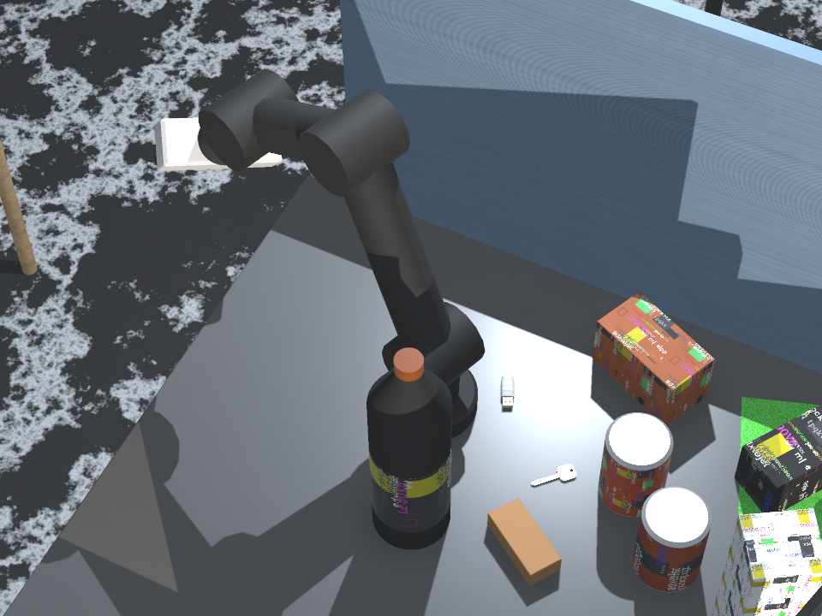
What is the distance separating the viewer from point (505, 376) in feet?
7.094

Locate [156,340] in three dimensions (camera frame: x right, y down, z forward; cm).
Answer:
(-46.4, 5.8, 333.9)

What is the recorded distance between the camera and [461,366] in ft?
6.693

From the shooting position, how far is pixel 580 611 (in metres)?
1.993

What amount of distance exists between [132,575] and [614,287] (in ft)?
2.584

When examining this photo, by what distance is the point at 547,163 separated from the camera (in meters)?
2.318

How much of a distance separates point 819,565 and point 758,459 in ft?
0.833

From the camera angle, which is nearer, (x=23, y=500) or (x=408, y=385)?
(x=408, y=385)

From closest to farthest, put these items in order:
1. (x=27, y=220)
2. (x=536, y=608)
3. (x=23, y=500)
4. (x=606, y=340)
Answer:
(x=536, y=608)
(x=606, y=340)
(x=23, y=500)
(x=27, y=220)

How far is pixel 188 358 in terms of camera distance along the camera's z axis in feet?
7.194

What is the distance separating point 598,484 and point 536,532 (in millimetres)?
101

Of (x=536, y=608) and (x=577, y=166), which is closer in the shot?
(x=536, y=608)

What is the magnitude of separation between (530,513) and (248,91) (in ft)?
1.857

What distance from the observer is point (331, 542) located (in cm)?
204.5

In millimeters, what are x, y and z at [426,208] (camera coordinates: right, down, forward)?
(22, -137, 2512)

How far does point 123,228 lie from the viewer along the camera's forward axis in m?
3.491

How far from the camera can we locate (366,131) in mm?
1865
